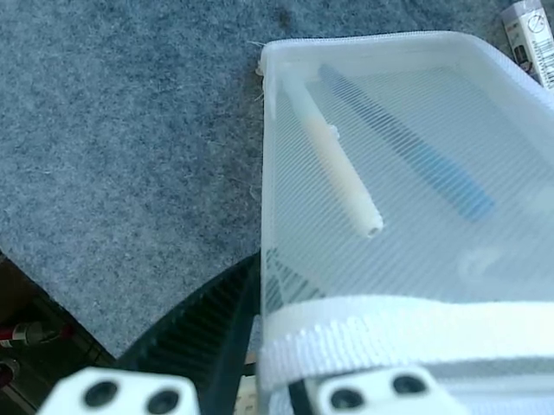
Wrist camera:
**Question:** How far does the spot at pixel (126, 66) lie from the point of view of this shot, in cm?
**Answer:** 24 cm.

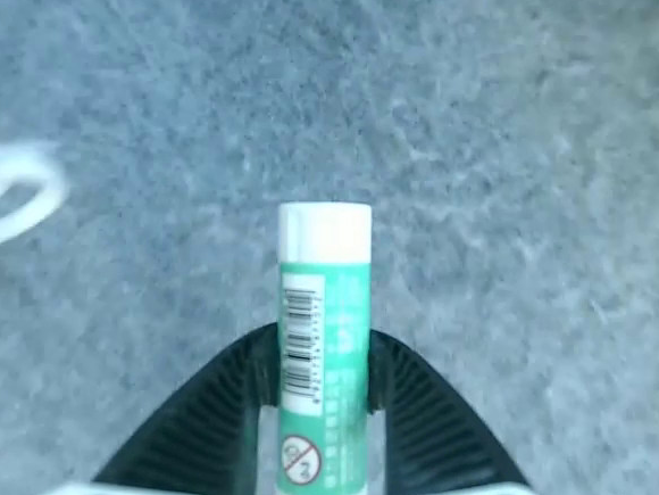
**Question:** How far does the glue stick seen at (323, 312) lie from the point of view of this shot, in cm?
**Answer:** 11 cm.

